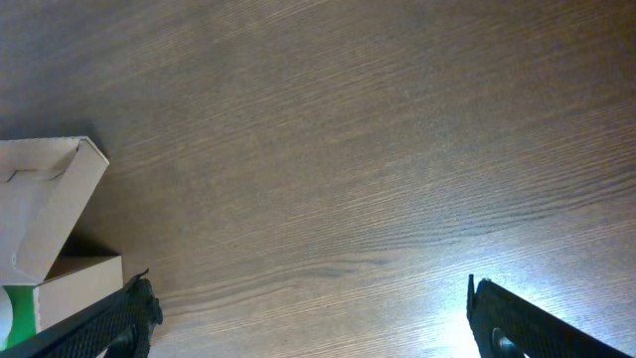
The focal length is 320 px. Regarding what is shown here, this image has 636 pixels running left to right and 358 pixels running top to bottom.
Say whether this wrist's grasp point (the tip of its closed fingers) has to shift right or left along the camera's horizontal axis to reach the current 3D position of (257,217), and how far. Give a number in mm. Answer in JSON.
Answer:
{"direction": "left", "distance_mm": 61}

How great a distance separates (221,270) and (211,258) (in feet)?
0.06

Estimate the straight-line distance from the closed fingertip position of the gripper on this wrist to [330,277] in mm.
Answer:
256

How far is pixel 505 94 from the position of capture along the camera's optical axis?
0.31 m

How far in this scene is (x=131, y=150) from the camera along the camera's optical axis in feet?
1.19

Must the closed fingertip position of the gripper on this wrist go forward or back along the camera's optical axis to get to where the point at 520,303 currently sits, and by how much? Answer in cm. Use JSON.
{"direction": "back", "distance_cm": 2.0}

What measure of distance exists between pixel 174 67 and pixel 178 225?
175 mm

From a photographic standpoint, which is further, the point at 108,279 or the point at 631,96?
the point at 108,279

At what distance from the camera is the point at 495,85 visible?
1.030 feet

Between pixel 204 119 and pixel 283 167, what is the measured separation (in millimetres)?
102

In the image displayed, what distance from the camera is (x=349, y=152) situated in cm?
33.3

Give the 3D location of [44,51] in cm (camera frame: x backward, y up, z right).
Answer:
(-37.2, 14.7, -31.5)

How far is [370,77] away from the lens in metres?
0.33

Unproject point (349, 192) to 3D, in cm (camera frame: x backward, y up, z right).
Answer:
(-33.5, -1.5, 3.5)

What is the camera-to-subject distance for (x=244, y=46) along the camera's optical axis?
34.3 centimetres

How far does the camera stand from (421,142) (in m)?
0.32

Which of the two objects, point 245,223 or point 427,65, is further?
point 245,223

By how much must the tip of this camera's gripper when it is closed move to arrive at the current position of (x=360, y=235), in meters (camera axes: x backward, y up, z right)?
(-0.240, -0.025, 0.047)

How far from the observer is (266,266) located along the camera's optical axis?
1.141 ft

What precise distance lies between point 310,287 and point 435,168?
0.18 metres

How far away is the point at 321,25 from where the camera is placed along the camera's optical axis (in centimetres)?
33.2

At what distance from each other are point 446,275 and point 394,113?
0.566ft

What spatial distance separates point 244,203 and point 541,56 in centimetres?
33.0

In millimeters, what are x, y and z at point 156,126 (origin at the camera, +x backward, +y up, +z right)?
(-358, 57, -177)

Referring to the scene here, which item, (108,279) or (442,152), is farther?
(108,279)
